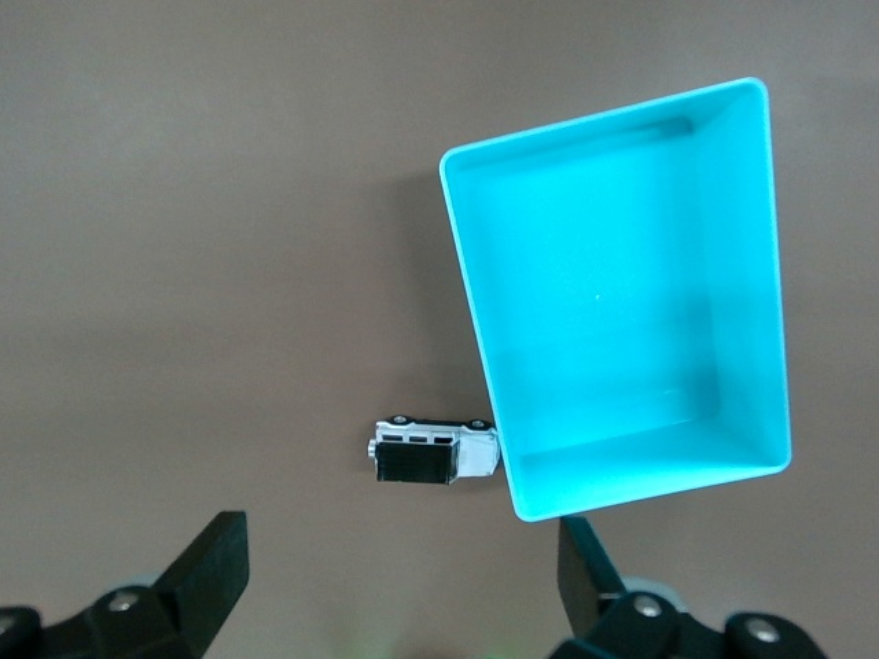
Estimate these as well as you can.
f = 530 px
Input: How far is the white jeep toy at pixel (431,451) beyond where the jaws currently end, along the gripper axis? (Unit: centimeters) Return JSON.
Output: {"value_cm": 34.1}
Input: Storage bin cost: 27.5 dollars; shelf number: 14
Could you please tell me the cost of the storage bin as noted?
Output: The noted cost of the storage bin is 27.5 dollars.
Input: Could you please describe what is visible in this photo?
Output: The photo looks down on a plain, brownish-grey surface with an empty bin and a small toy vehicle lying on its side next to it. Two dark gripper fingers reach in from the bottom edge of the picture.
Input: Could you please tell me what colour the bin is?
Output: Bright light blue
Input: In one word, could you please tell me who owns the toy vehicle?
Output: Unknown
